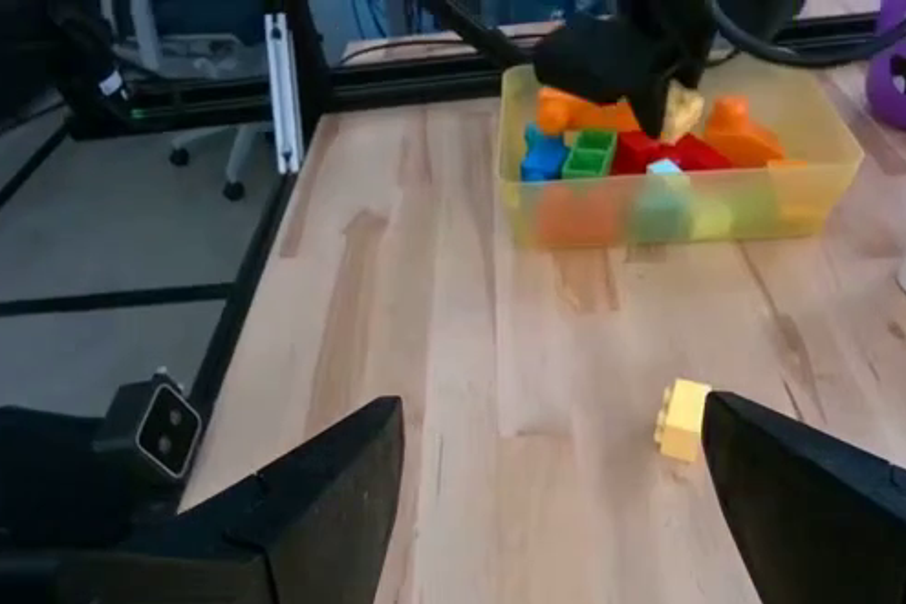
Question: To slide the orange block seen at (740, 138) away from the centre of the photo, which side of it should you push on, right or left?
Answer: Left

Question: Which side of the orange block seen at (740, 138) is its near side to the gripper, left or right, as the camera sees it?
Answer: Left

